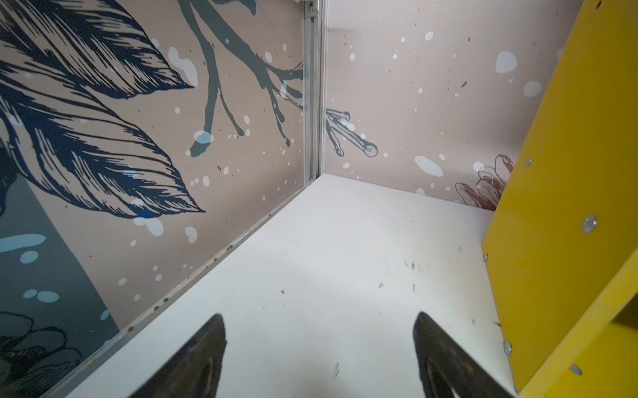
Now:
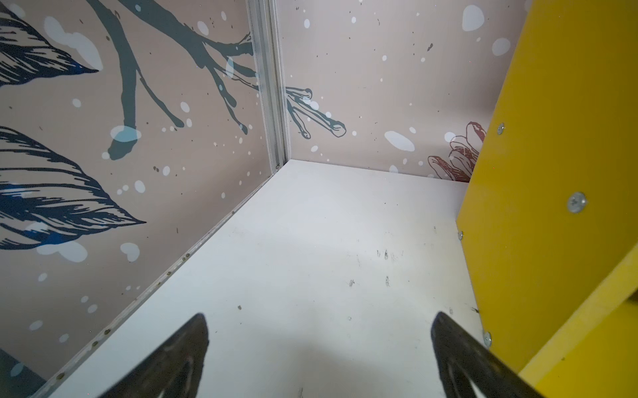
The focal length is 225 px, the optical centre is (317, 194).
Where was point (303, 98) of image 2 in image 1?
[341, 119]
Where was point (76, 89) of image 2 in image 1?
[178, 99]
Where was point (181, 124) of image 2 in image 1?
[242, 133]
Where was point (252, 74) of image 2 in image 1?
[300, 95]
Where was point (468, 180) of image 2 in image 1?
[494, 209]
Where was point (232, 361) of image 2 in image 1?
[278, 332]
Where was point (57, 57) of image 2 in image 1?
[171, 76]
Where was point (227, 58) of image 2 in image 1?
[283, 81]
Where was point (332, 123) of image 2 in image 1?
[365, 144]
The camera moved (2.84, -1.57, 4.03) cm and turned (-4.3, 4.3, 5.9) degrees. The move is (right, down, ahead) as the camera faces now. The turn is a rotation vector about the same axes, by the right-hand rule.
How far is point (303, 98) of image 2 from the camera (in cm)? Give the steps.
In image 1: (341, 119)
Lens distortion: small
Corrected for the turn = (341, 119) rotated by (4.3, -4.3, -5.9) degrees = (316, 99)
Shift in x = 316 - 303 = 13 px
Pixels from centre = 316 - 317 = -1 px
Depth = (focal length × move right - pixels from centre × move ahead) / shift = (225 × 2.84 - (-1) × 4.03) / 13 = (639 - (-4.03)) / 13 = 643.03 / 13 = 49.5 cm
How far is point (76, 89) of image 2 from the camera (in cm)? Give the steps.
In image 1: (178, 99)
Lens distortion: small, but non-square pixels can throw off triangulation
Estimated depth ≈ 21.4 cm
